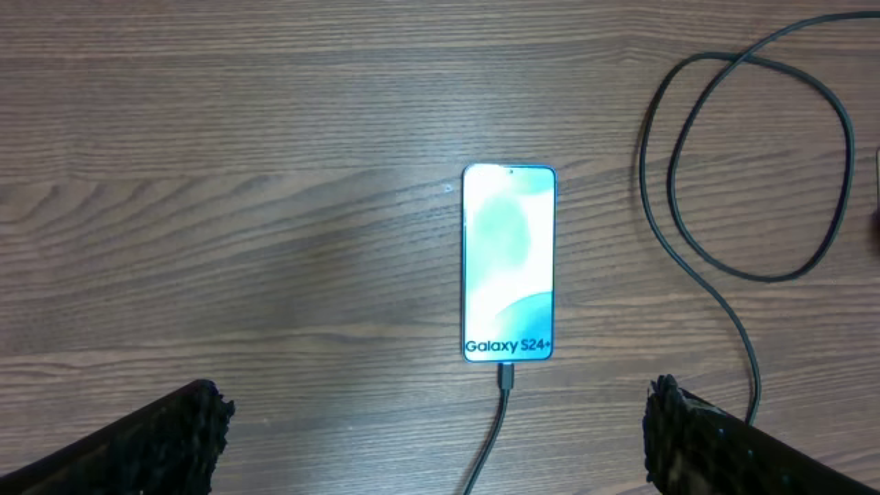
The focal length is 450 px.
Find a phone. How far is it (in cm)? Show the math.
Pixel: (509, 191)
Edge pixels: (509, 165), (509, 360)
Apparent span = 360 - 165 = 195 px
Physical span ≈ 15.7 cm
Depth = focal length · physical span / apparent span = 450 · 15.7 / 195 = 36.2 cm
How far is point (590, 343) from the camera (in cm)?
38.0
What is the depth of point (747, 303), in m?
0.40
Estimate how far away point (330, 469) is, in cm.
35.7
